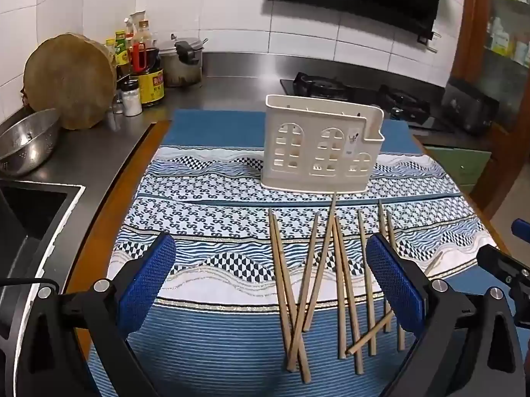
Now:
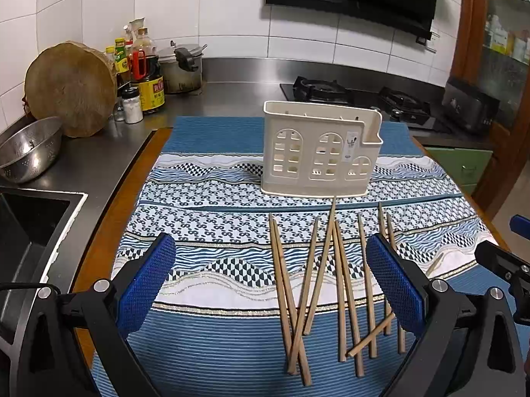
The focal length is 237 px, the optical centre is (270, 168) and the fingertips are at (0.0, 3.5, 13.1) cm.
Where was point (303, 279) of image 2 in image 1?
[303, 275]
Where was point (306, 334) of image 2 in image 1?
[306, 331]
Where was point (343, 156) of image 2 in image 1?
[344, 152]
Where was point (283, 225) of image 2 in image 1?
[283, 220]
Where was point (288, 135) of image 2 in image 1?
[290, 130]
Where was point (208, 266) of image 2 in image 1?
[207, 261]
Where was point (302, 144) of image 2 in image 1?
[303, 139]
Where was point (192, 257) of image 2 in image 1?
[190, 251]
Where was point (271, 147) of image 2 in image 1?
[272, 141]
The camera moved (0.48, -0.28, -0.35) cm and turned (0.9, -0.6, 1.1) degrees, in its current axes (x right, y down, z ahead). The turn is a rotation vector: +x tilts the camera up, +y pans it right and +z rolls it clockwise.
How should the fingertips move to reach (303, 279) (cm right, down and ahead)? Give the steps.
Match in image 1: (303, 275)
Lens distortion: small
With the camera's turn undone = (303, 275) rotated by (-0.9, 0.6, -1.1) degrees = (308, 279)
Shift in x = 308 - 303 = 5 px, too small to triangulate
Depth ≈ 27.3 cm
Right of the camera ≈ 4.2 cm
Down from the camera ≈ 14.0 cm
From the fingertips = (right, down, depth) - fingertips = (4.2, 14.0, 27.3) - (0.0, 3.5, 13.1) = (4.2, 10.5, 14.2) cm
Between the fingers? no
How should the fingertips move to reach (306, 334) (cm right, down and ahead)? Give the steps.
Match in image 1: (306, 331)
Lens distortion: too large to triangulate
Depth ≈ 21.1 cm
Right of the camera ≈ 3.9 cm
Down from the camera ≈ 18.2 cm
From the fingertips = (right, down, depth) - fingertips = (3.9, 18.2, 21.1) - (0.0, 3.5, 13.1) = (3.9, 14.7, 8.0) cm
Between the fingers? no
